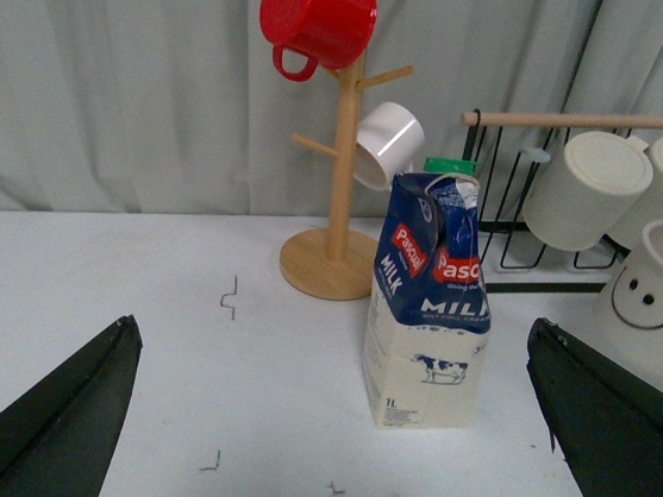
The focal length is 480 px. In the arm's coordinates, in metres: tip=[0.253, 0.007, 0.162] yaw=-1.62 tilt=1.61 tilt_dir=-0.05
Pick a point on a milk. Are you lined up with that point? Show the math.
Milk: at (431, 308)
Spot straight below the gripper: below the image
Error right in the image ≈ 0.091 m
Error up in the image ≈ 0.160 m
Image right, in the arm's axes = (cos(yaw), sin(yaw)) = (cos(-1.62), sin(-1.62)) = (-0.049, -0.999)
Image up, in the arm's axes = (-sin(yaw), cos(yaw)) = (0.999, -0.049)
Move = error right · image right + error up · image up = 0.091 · (-0.049, -0.999) + 0.160 · (0.999, -0.049) = (0.155, -0.099) m
Target = tip + move = (0.253, 0.007) + (0.155, -0.099) = (0.408, -0.092) m
Distance to move = √(0.155² + (-0.099)²) = 0.184 m
Lined up (within 0.02 m)? 0.184 ≥ 0.02, so no
